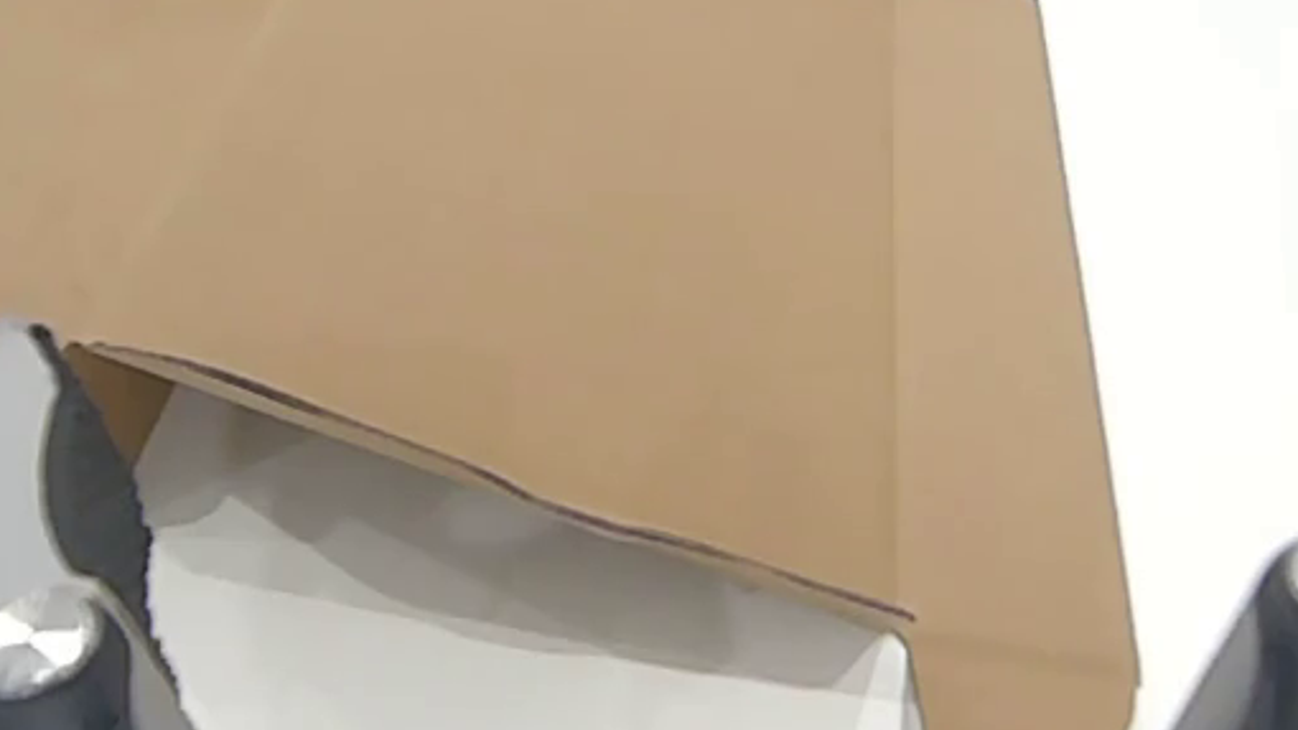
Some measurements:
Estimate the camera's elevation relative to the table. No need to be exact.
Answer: 29 cm
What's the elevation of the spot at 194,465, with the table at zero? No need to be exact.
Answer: 0 cm
